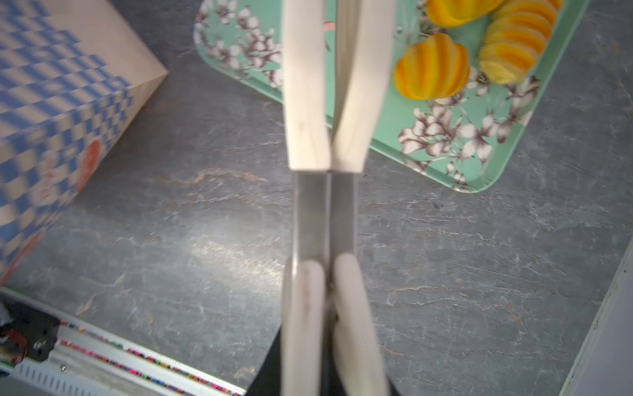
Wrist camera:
Input: For this image, determine the depth of the surface at (102, 181).
Output: Roughly 13.4 inches.
Input: Check whether the distance from the camera to the surface at (544, 244) exceeds 5.8 inches.
Output: Yes.
Input: Depth reading at the surface at (413, 148)?
Output: Roughly 12.2 inches.
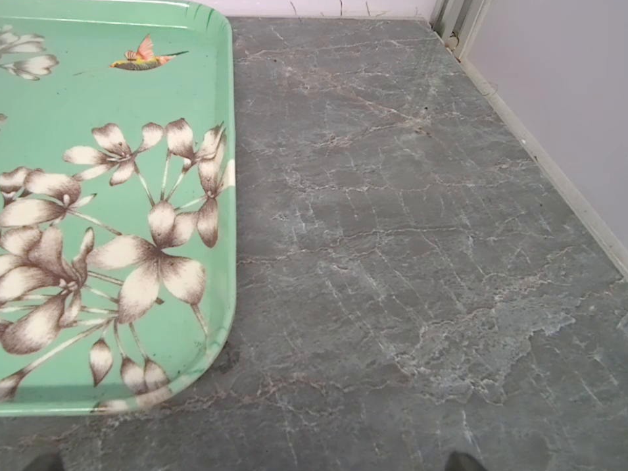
Input: For this image, determine the depth of the surface at (598, 53).
Output: Roughly 13.0 inches.
Input: Check whether the distance from the camera to the surface at (559, 12) exceeds 10 inches.
Output: Yes.
Input: Depth reading at the surface at (602, 455)?
Output: Roughly 7.7 inches.
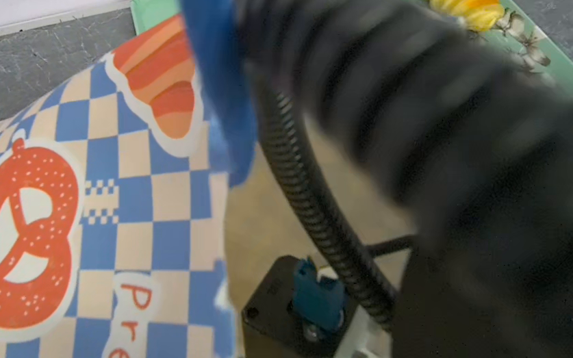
Input: For this image, determine the depth of the surface at (135, 191).
Output: Roughly 5.3 inches.
Input: Check whether the distance from the camera to the surface at (90, 296) exceeds 3 inches.
Output: Yes.
Input: Depth reading at the surface at (5, 57)?
Output: Roughly 17.9 inches.
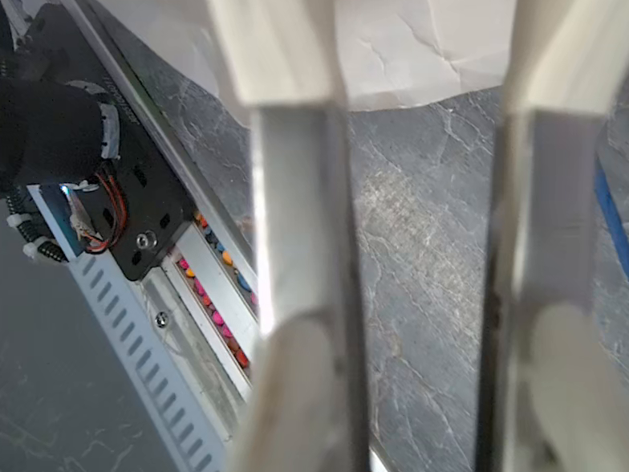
Input: For this image, determine the depth of the surface at (123, 355).
Output: Roughly 16.7 inches.
Input: Check whether the distance from the camera to the surface at (83, 449) exceeds 10 inches.
Output: Yes.
Input: Depth reading at the surface at (140, 215)?
Output: Roughly 15.4 inches.
